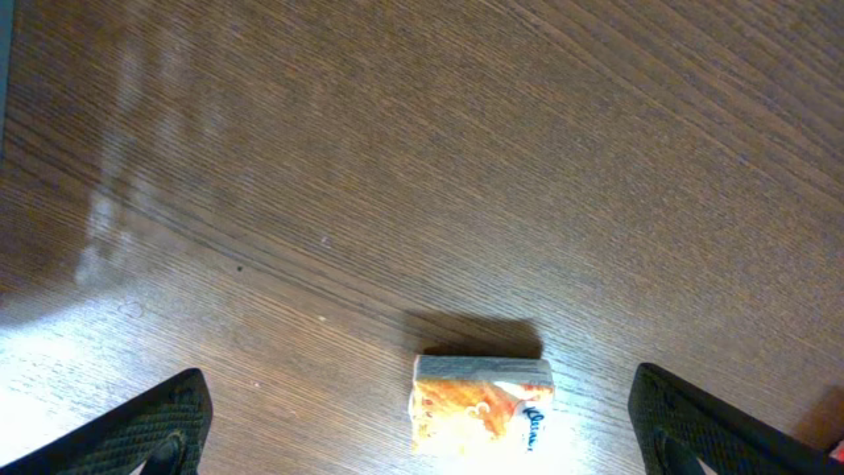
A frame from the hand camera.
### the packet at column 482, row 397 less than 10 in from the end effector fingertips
Yes.

